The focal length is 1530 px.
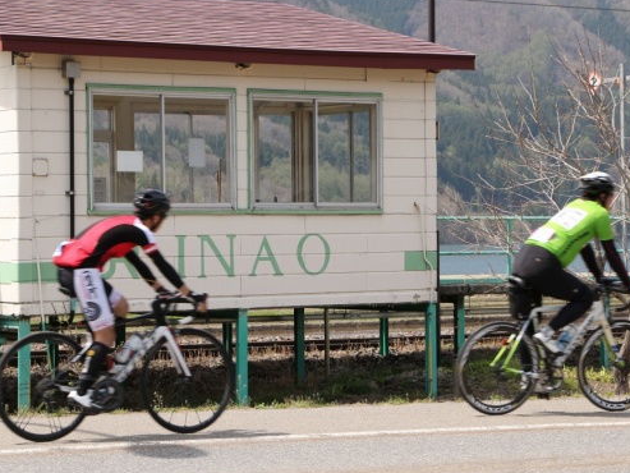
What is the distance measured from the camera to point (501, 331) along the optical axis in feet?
38.4

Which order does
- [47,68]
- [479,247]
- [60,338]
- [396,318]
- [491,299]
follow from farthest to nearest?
[491,299], [396,318], [479,247], [47,68], [60,338]

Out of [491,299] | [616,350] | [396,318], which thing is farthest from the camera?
[491,299]

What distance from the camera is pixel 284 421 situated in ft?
37.5

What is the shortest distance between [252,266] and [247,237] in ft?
1.17

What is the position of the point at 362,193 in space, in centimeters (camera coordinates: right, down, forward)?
(58, -53, 1894)

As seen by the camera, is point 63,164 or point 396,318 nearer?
point 63,164

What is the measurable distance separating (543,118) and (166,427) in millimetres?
11145

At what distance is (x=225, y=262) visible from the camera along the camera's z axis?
17.9 m

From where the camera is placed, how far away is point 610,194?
11529 millimetres

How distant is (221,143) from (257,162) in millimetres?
533

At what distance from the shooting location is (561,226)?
1145 cm

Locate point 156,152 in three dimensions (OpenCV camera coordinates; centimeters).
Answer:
(-186, -98, 1797)

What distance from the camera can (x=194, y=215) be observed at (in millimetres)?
17778

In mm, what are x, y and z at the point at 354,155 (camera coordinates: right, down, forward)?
(492, -1009, 19031)

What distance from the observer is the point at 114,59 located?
1722 centimetres

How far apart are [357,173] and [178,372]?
27.4 feet

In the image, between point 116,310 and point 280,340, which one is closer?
point 116,310

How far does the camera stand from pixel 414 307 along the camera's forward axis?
19.9 metres

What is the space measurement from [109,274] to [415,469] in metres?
8.64

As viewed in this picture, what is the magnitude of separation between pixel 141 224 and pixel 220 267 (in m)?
7.54

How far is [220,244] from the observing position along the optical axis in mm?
17910

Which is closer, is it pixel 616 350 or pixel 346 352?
pixel 616 350
